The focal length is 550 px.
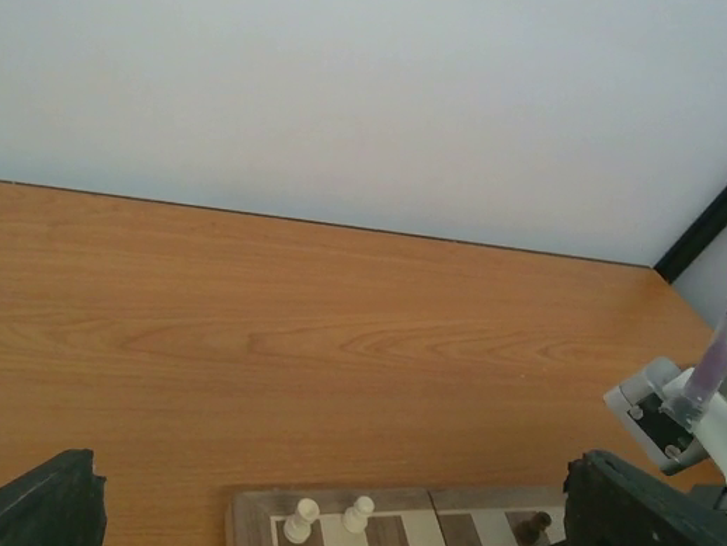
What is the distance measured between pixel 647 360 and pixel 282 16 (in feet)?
1.892

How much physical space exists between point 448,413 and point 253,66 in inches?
15.36

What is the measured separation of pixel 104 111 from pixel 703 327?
829mm

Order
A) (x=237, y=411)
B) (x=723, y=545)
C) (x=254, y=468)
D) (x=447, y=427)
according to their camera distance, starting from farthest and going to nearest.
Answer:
(x=447, y=427) → (x=237, y=411) → (x=254, y=468) → (x=723, y=545)

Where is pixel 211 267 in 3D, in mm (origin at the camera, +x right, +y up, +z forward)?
(-152, 5, 538)

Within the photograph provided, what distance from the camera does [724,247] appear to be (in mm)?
876

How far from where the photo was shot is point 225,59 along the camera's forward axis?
54.2 centimetres

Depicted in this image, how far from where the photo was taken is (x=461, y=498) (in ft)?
1.328

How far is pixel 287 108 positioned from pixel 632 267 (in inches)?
23.67

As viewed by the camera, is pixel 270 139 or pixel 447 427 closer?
pixel 447 427

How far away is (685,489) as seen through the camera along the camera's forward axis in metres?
0.527

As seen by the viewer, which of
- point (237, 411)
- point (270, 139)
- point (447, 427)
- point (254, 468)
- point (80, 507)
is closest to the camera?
point (80, 507)

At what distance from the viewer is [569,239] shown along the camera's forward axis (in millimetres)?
850

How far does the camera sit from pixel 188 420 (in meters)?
0.401

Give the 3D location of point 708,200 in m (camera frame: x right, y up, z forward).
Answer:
(0.525, 0.111, 0.870)

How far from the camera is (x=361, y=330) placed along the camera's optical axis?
547 mm

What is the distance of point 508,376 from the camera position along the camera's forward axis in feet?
1.876

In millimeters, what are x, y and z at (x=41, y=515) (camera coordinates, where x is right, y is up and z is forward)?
(-45, -34, 72)

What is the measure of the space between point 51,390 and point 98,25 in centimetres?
33.2

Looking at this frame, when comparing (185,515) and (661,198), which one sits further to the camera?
(661,198)

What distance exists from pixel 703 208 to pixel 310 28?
683 mm

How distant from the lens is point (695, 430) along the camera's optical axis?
0.724 feet

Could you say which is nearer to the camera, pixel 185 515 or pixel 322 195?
pixel 185 515
